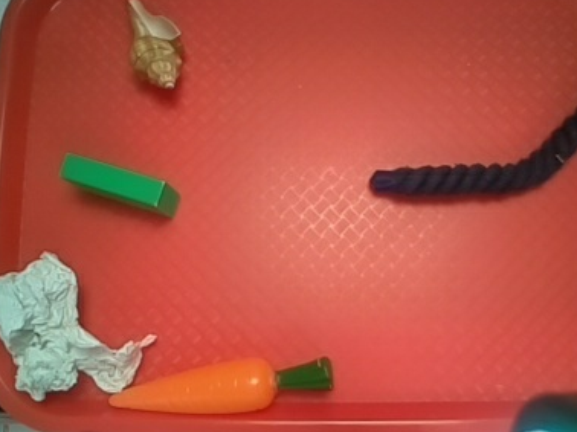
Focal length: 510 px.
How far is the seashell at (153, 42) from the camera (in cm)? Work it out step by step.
Real size ≈ 2.6 cm
Endpoints: (133, 44), (179, 41)
Apparent size = √((179 - 133)² + (44 - 41)²) = 46 px
Distance from the camera = focal length · real size / apparent size = 510 · 2.6 / 46 = 28.8 cm
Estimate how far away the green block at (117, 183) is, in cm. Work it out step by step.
Real size ≈ 6.6 cm
Endpoints: (61, 166), (178, 202)
Apparent size = √((178 - 61)² + (202 - 166)²) = 122 px
Distance from the camera = focal length · real size / apparent size = 510 · 6.6 / 122 = 27.6 cm
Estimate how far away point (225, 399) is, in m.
0.271
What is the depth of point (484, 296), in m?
0.294
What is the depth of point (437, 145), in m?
0.302
